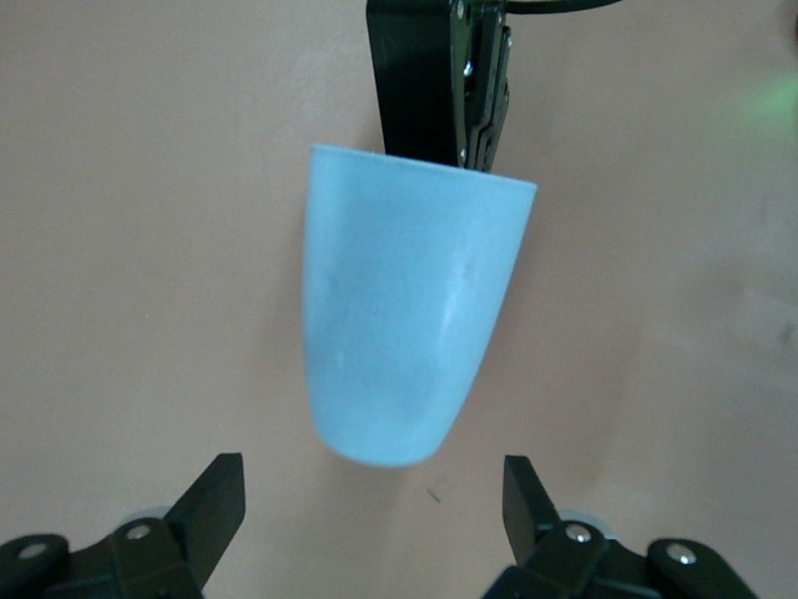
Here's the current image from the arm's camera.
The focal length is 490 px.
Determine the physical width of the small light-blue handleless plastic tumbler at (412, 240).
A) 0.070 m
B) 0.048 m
A) 0.070 m
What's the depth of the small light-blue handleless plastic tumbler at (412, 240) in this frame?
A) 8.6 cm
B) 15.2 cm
B) 15.2 cm
